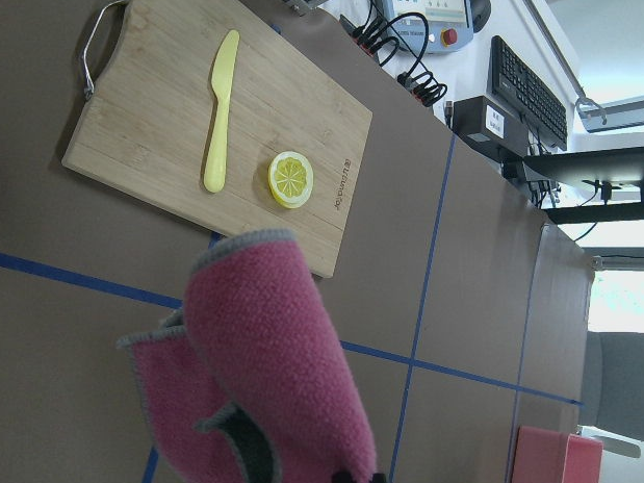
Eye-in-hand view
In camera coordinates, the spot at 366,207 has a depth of 679 mm.
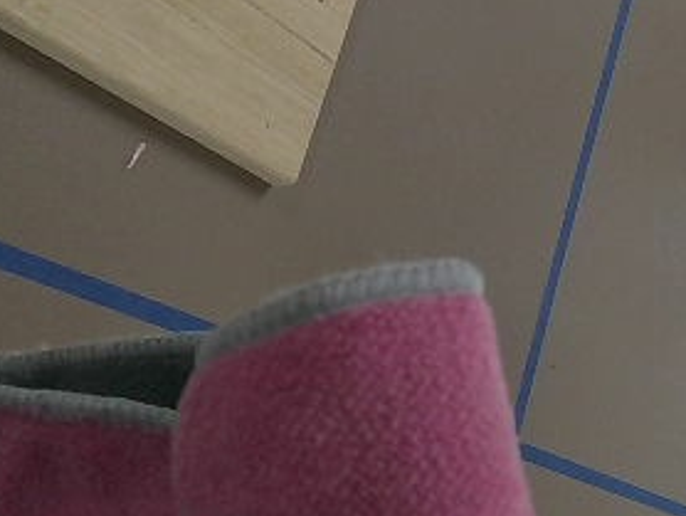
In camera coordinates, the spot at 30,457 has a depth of 220 mm.
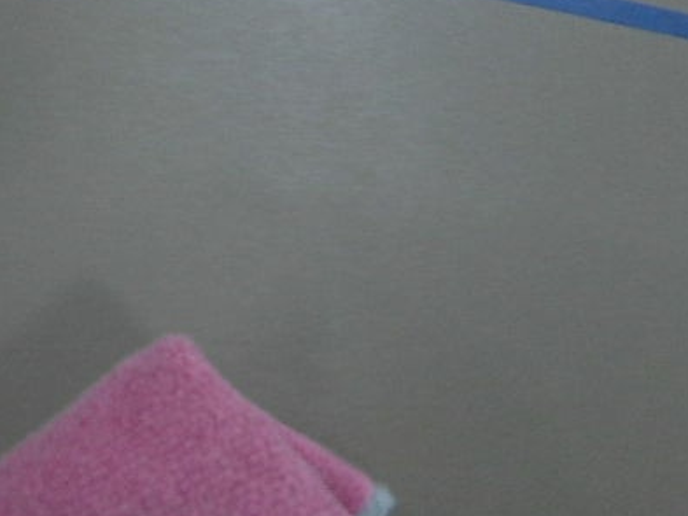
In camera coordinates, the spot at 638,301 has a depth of 239 mm.
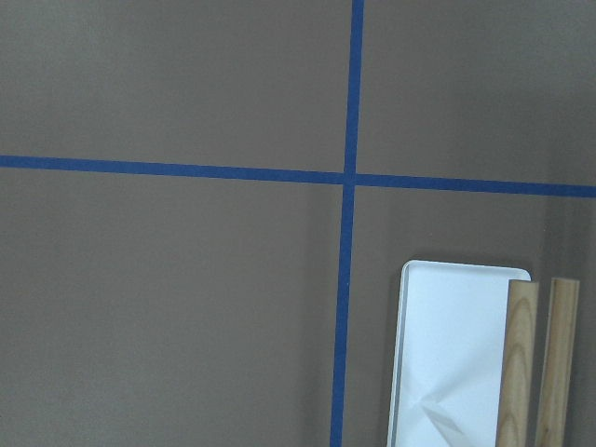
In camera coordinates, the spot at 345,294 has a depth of 367 mm.
